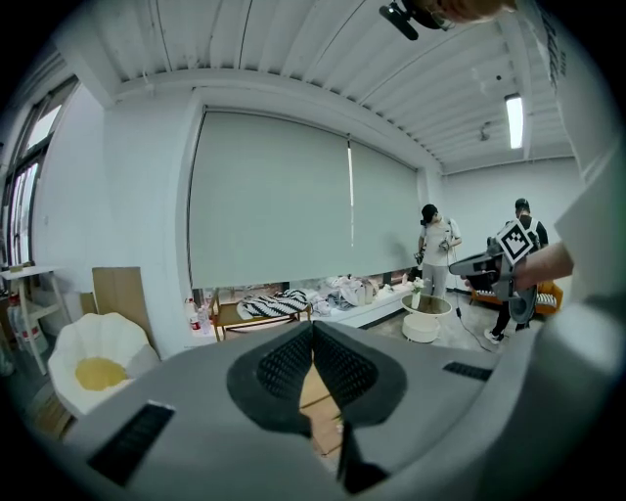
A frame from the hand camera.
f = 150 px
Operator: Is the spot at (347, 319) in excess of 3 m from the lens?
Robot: No
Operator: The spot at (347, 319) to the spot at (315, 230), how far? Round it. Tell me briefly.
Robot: Measured in 3D, the distance from the spot at (347, 319) to the spot at (315, 230) is 1.1 m.
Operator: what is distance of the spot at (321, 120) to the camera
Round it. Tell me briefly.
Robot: The camera sees the spot at (321, 120) at a depth of 1.4 m.
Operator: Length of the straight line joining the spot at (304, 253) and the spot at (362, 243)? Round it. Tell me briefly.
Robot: The distance of the spot at (304, 253) from the spot at (362, 243) is about 0.8 m.
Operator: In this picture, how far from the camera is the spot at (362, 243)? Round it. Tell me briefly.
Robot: In this image, the depth of the spot at (362, 243) is roughly 1.9 m.
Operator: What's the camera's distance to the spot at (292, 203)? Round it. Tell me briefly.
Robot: The estimated depth of the spot at (292, 203) from the camera is 1.4 m.
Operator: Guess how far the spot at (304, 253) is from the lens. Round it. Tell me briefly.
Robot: Relative to the camera, the spot at (304, 253) sits at a depth of 1.5 m.
